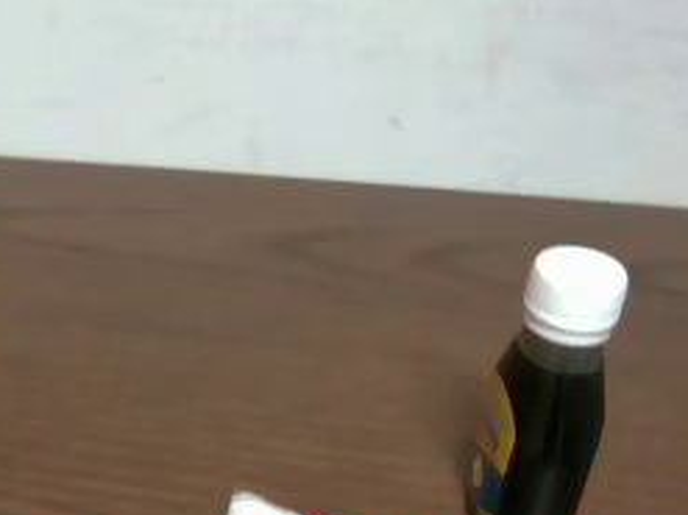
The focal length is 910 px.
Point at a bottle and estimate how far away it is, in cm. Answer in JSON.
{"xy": [536, 446], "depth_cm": 29.6}
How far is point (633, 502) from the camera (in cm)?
35.8
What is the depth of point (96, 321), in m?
0.453
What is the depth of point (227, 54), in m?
0.542
